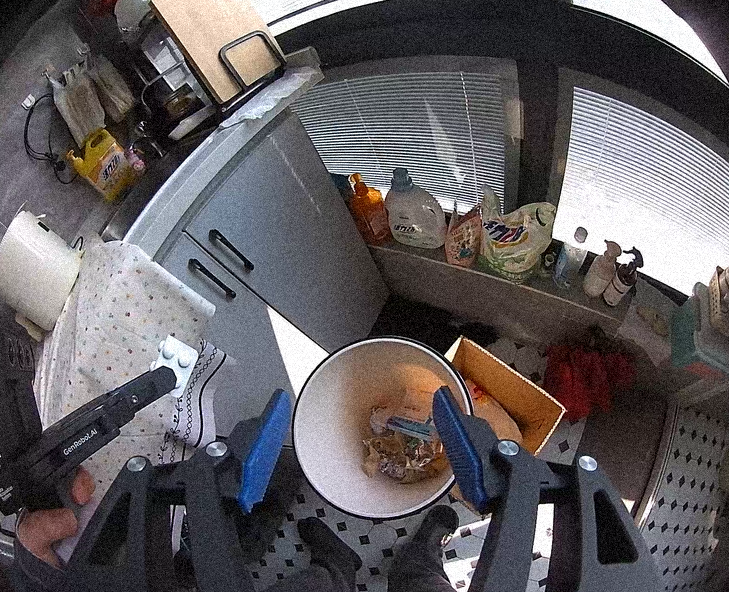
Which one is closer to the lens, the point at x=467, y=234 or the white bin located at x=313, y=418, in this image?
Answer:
It looks like the white bin located at x=313, y=418 is nearer.
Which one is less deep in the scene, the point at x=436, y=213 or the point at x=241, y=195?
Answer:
Should be the point at x=241, y=195.
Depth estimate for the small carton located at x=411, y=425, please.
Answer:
Maybe 19.4 inches.
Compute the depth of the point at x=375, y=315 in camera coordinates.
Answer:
It's roughly 42.4 inches from the lens.
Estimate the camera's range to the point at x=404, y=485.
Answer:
Close to 16.7 inches.
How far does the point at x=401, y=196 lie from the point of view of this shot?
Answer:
Approximately 27.7 inches.
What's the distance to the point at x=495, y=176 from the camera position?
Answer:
23.8 inches.
